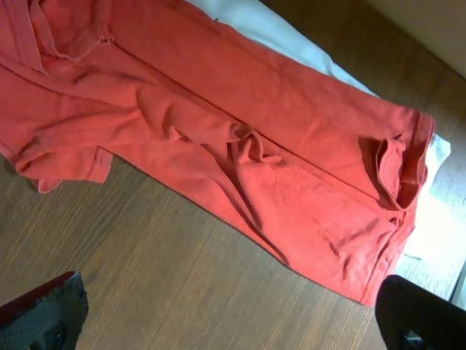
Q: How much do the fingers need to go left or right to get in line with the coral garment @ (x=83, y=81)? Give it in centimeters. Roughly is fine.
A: 13cm left, approximately.
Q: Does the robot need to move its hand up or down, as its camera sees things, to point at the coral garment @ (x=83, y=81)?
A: Should be up.
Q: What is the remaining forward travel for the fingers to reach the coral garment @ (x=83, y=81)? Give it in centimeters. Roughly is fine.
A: The coral garment @ (x=83, y=81): 21cm.
